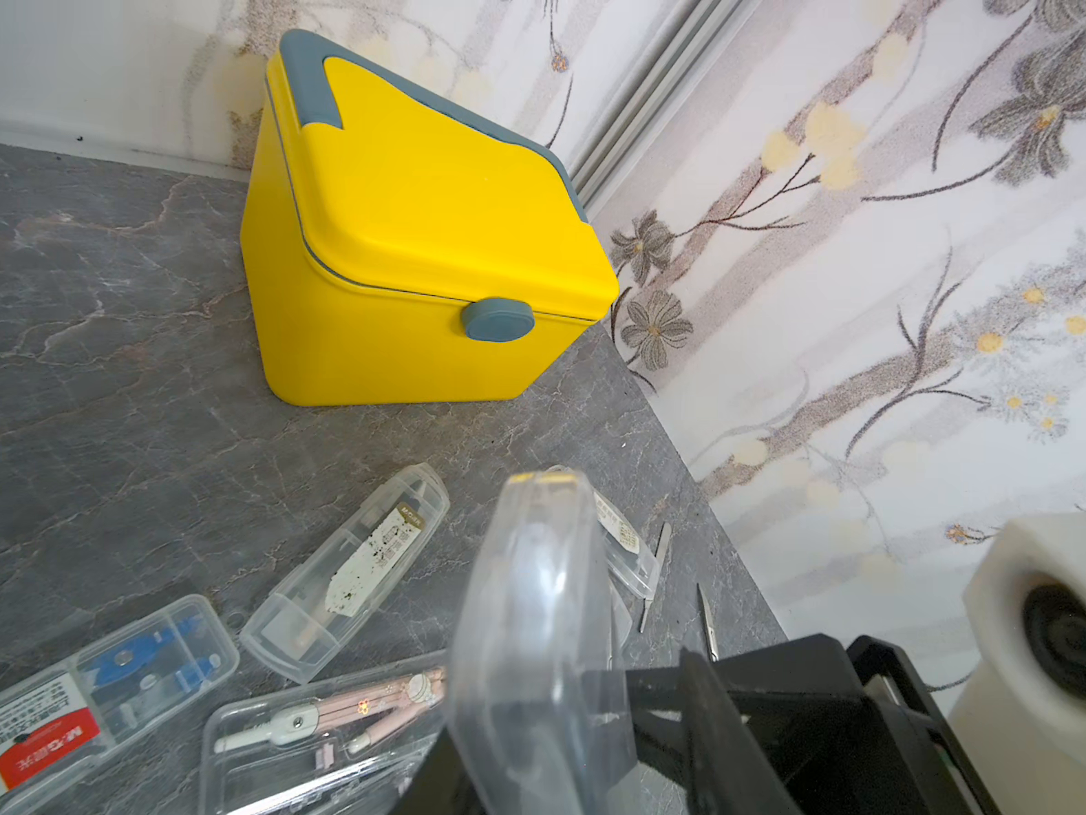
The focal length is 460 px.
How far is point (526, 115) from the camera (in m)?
0.519
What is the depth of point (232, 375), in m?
0.282
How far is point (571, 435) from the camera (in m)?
0.462
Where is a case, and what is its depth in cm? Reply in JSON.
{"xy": [326, 597], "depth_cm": 24.6}
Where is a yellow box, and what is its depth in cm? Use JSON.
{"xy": [431, 273], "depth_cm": 24.1}
